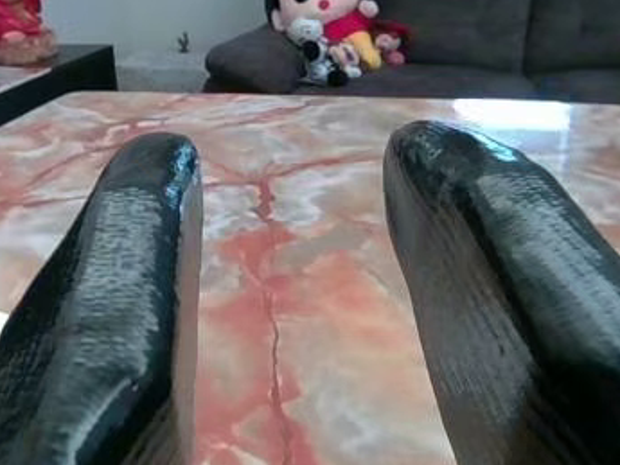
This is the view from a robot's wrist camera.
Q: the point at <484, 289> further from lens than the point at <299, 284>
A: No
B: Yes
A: A
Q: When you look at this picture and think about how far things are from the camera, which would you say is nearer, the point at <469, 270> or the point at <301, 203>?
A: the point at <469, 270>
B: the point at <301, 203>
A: A
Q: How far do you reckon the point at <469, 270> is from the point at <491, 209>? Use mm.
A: 6 mm
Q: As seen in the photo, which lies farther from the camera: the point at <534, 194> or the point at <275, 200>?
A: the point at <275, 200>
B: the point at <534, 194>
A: A
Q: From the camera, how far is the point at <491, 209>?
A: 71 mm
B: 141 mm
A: A
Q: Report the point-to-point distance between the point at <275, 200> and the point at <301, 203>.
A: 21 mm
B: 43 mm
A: A
